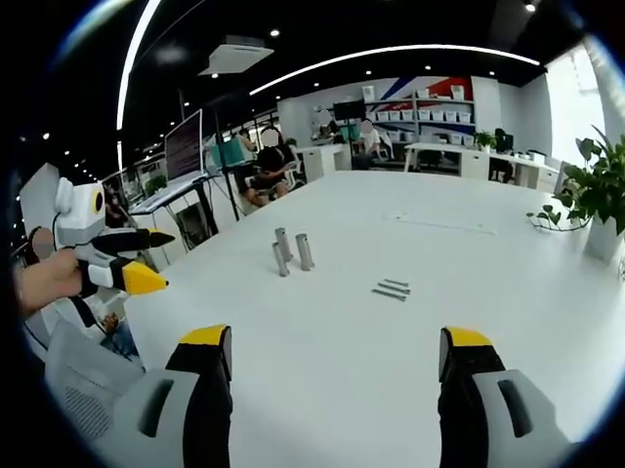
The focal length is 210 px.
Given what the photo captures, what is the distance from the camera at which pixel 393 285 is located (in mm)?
298

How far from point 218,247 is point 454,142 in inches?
207.06

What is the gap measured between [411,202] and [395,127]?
5007 millimetres

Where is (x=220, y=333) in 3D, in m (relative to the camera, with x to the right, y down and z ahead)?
(-0.075, 0.068, 0.122)

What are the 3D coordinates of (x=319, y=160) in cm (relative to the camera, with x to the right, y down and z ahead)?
(-10.0, -133.1, 336.3)

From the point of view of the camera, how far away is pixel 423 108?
12.866ft

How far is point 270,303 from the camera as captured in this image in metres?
0.298

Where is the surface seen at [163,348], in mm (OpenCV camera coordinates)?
(-251, 171, 211)

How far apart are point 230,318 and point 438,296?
30.9cm

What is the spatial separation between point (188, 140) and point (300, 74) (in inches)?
211.73

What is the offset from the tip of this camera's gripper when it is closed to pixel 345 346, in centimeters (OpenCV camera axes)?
(1.9, 6.5, 9.3)

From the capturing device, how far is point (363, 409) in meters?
0.145

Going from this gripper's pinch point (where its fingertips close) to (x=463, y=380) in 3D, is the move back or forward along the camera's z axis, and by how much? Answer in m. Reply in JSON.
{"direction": "back", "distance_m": 0.062}

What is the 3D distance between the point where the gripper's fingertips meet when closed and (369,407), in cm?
11.0

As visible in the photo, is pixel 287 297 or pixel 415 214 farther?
pixel 415 214

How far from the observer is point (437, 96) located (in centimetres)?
363.4

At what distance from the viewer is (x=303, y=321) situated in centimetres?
26.1

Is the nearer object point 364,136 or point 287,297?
point 287,297

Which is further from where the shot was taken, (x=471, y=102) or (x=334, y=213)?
(x=471, y=102)

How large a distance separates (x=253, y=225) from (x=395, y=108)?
17.581 feet

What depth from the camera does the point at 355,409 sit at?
0.482ft

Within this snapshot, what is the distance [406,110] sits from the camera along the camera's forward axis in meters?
4.147

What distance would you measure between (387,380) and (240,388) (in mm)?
160

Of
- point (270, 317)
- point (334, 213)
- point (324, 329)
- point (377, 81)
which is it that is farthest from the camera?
point (377, 81)

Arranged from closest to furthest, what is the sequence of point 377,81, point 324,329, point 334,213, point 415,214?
point 324,329 → point 415,214 → point 334,213 → point 377,81

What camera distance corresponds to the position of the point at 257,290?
0.329m

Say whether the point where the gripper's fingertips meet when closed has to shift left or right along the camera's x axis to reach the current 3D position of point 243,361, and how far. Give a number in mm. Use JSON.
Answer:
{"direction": "left", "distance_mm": 105}
